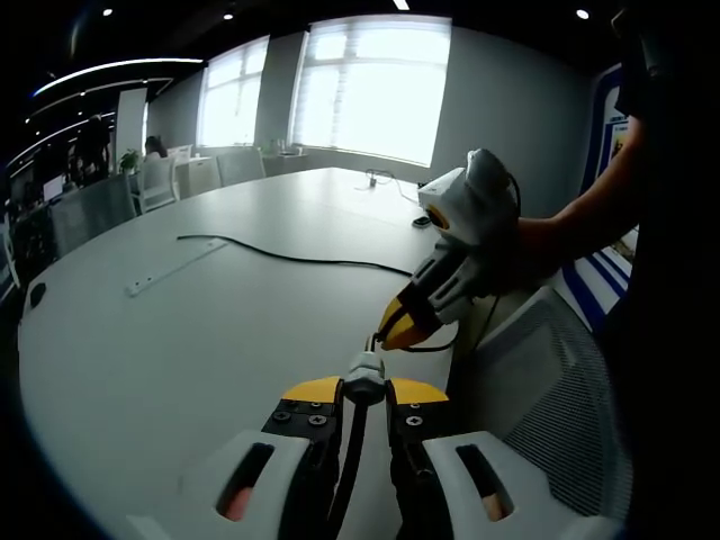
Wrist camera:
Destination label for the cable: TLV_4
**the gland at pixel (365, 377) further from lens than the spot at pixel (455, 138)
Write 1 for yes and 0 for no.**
0

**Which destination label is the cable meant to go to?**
The cable is meant to go to TLV_4.

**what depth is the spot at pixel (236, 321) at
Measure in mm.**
339 mm

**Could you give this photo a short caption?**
Two grippers handling a cable in an office

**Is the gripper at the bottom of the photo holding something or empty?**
Holding something

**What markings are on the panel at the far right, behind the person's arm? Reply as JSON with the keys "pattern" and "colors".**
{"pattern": "stripes", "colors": ["blue", "white"]}

